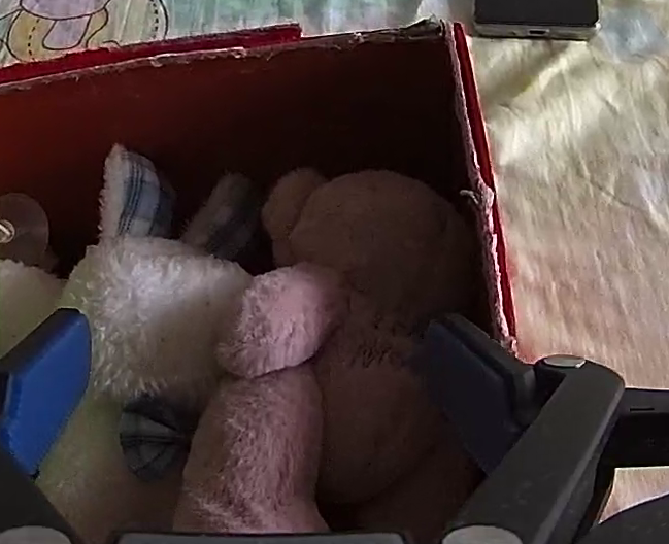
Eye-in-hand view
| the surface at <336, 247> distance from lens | 23 cm. |
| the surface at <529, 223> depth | 34 cm. |
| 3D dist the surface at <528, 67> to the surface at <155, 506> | 30 cm. |
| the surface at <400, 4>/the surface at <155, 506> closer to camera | The surface at <155, 506>. |
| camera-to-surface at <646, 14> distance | 40 cm. |
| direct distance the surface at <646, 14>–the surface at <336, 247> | 29 cm. |
